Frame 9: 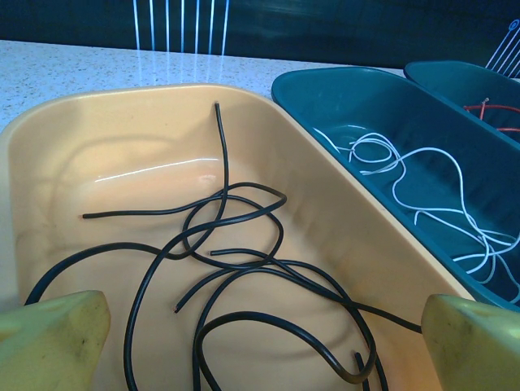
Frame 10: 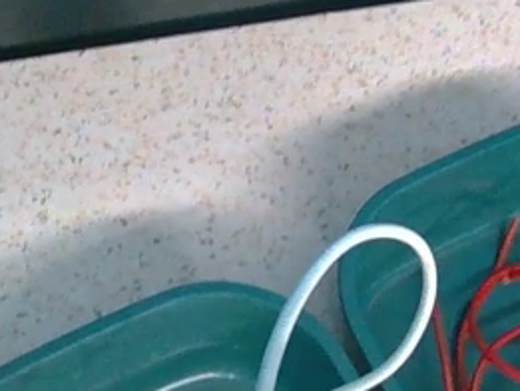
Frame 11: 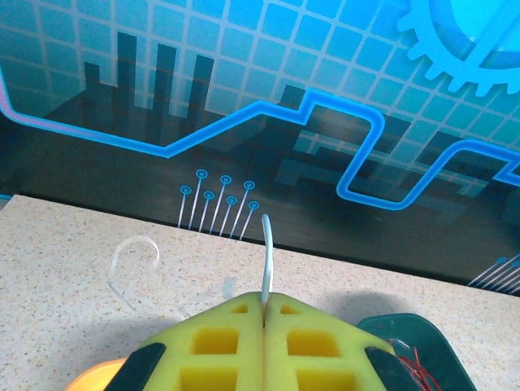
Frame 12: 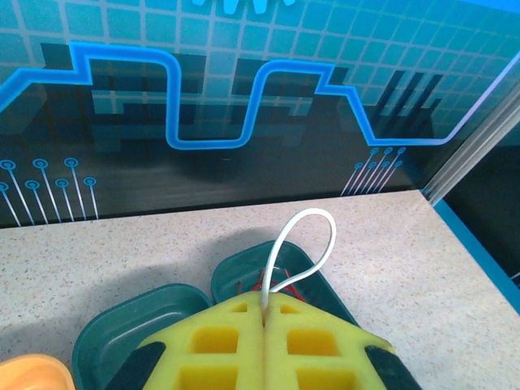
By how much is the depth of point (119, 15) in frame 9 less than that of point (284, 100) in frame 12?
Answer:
105 mm.
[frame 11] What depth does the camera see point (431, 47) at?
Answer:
Around 348 mm.
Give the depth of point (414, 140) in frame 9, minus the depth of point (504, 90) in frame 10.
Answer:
-103 mm.
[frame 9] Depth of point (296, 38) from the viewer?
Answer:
Around 451 mm.
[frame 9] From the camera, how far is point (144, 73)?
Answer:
Around 358 mm.
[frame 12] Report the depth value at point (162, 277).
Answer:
Around 489 mm.
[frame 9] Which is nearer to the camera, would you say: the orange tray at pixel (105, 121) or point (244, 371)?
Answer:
Point (244, 371).
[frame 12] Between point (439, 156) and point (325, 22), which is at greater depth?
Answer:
Point (439, 156).
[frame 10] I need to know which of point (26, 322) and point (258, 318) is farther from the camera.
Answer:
Point (26, 322).
